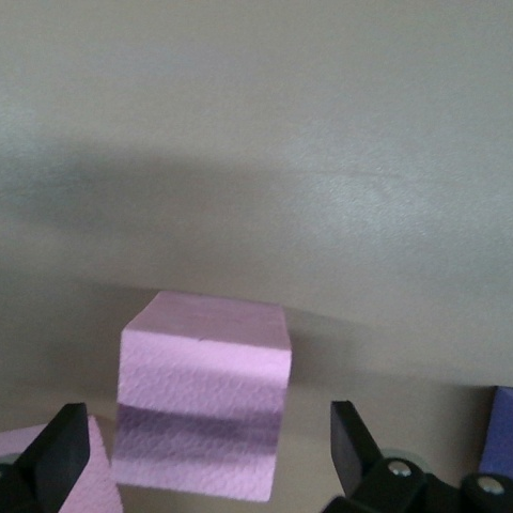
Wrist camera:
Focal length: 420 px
**If a gradient fades the image to black at its bottom edge, which of the pink block at (93, 494) or the purple block at (205, 366) would be dimmed more?**
The pink block

**Cropping slivers off the image's lower edge, which object is lost sooner, the purple block at (205, 366) or the pink block at (93, 494)?**
The pink block

**If this photo were rotated 180 degrees, which side of the purple block at (205, 366) would the pink block at (93, 494) be on: right or left?**
Right

**Going to the pink block at (93, 494) after the purple block at (205, 366), would the gripper head left or right?**
Left

